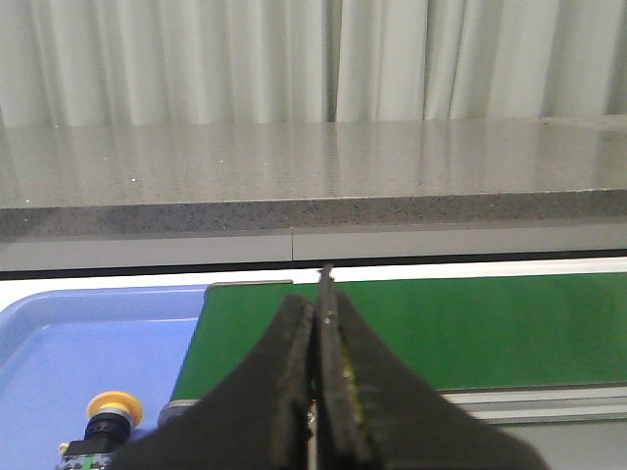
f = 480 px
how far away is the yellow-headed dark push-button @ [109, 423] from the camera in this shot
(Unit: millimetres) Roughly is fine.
It's roughly 335 mm from the lens.

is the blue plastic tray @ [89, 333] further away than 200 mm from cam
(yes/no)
yes

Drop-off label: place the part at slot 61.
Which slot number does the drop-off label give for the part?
The label says the part goes at slot 61.

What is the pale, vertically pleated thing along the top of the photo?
A curtain

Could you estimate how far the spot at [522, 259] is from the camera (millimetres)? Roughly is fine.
I'd say 649 mm.

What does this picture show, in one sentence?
A dark, blurry gripper is in front of a green panel and a blue surface, with a speckled stone-like ledge and a pale pleated curtain behind.

